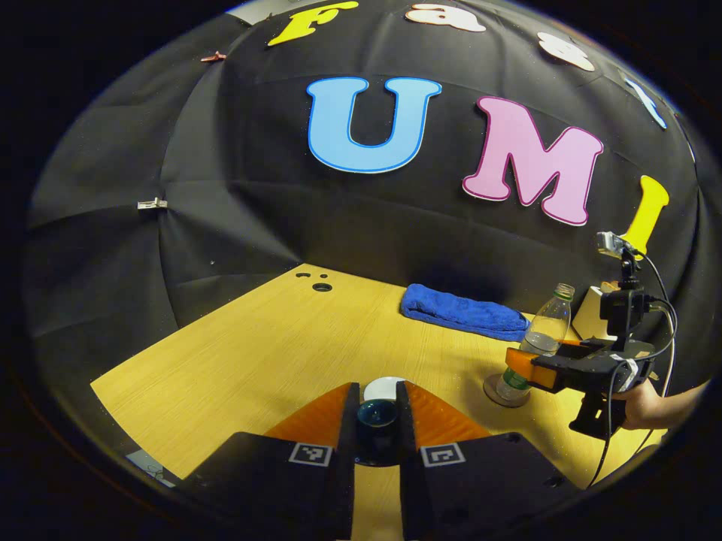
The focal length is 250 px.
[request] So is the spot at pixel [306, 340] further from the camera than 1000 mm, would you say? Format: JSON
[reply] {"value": false}
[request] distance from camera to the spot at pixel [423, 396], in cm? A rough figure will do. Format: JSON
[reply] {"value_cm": 11}
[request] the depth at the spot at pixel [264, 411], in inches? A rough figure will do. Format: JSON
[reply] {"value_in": 10}
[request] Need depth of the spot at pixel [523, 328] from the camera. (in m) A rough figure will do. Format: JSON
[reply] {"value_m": 0.50}
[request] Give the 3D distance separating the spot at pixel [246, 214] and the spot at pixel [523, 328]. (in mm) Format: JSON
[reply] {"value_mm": 912}
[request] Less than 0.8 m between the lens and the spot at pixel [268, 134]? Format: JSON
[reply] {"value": true}
